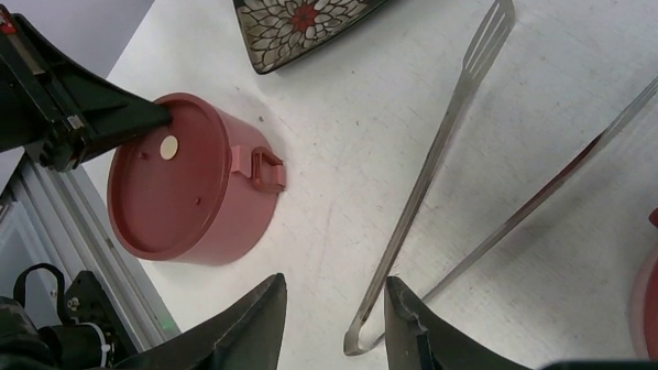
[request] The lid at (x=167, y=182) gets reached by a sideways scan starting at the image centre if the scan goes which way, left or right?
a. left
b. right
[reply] a
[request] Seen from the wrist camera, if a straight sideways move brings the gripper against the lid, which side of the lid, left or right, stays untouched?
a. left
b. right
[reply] a
